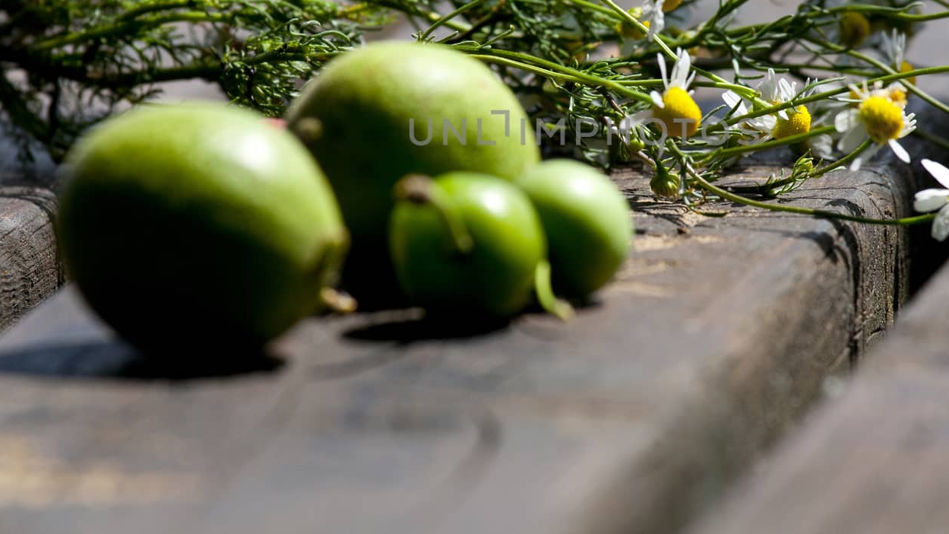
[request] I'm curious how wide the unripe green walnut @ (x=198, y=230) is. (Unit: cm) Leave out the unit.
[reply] 3.7
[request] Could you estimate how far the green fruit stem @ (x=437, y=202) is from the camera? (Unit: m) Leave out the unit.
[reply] 0.298
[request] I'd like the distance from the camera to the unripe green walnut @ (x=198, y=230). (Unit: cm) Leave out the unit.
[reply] 29.1
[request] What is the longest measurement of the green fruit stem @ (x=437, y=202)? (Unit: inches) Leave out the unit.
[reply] 0.6
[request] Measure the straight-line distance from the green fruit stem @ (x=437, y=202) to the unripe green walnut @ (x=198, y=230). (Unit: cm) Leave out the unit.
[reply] 3.4
